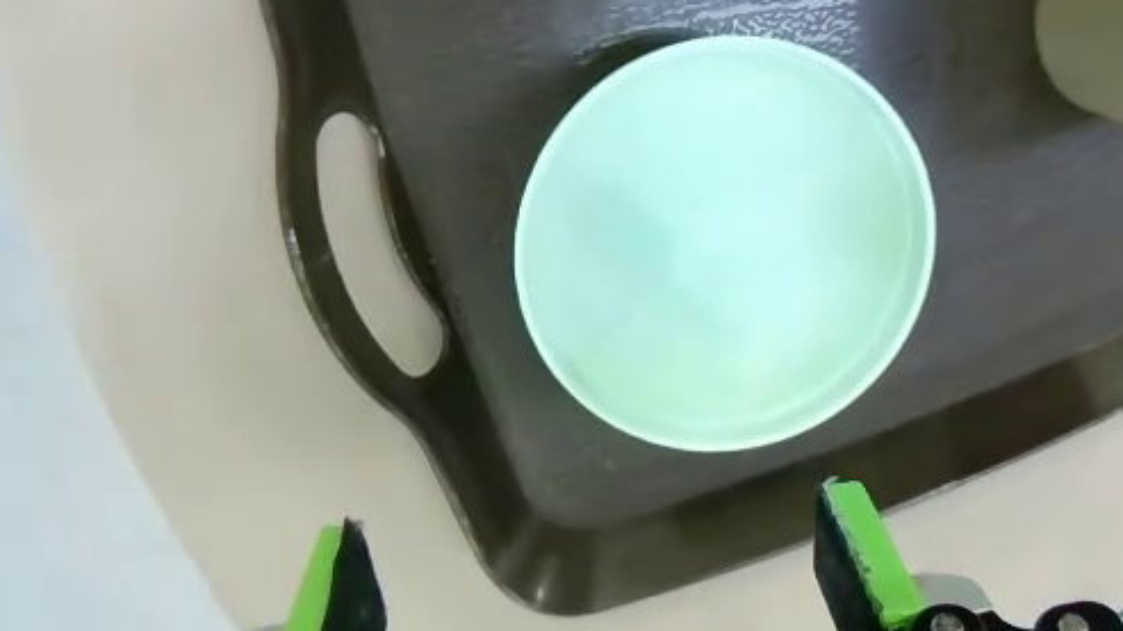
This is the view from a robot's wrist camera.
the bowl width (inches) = 4.5
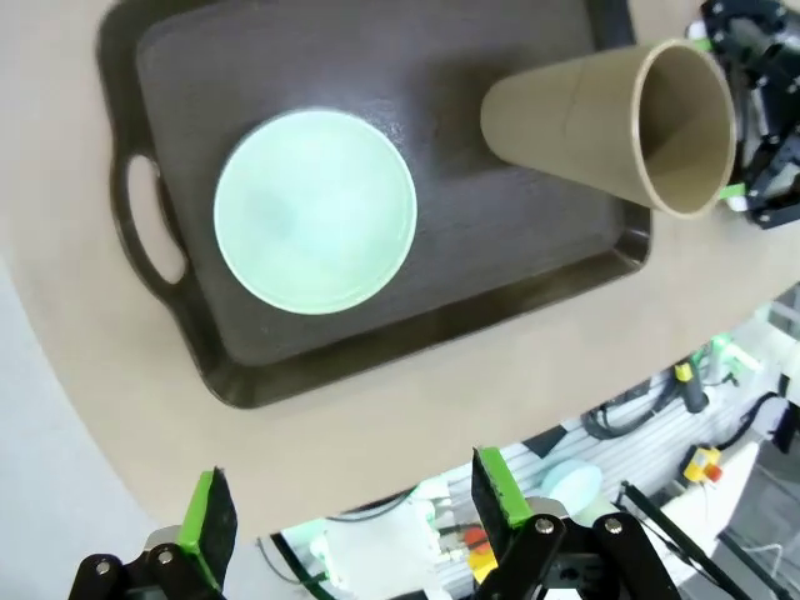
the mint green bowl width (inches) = 4.5
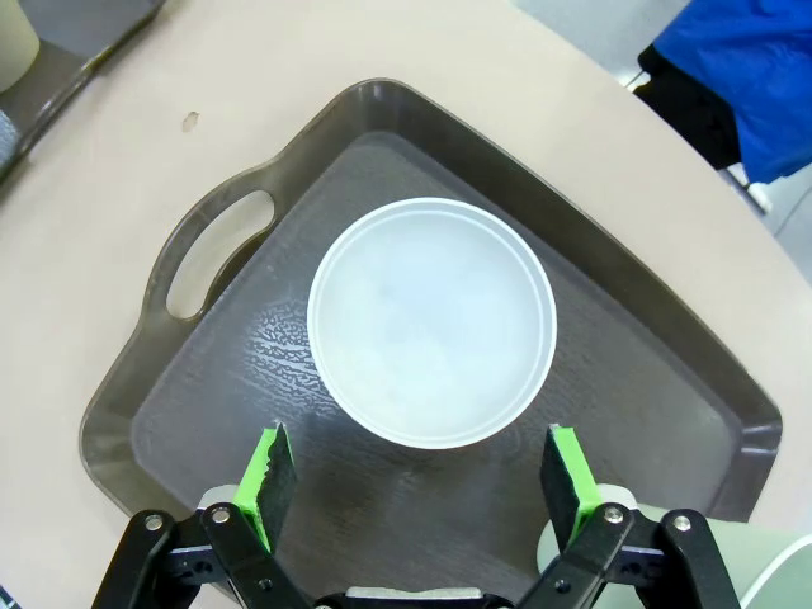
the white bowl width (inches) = 4.4
